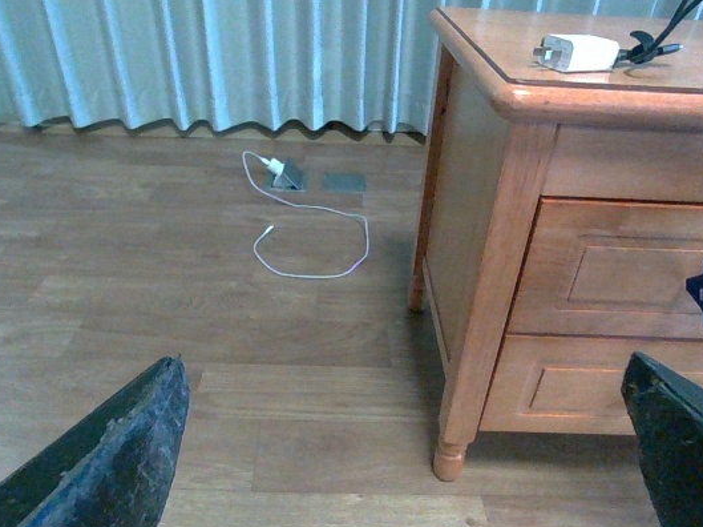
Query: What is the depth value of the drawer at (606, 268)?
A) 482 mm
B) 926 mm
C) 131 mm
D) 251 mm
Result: A
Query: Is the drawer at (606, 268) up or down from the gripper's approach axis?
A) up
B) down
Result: B
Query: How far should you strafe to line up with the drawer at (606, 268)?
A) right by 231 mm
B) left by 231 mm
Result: A
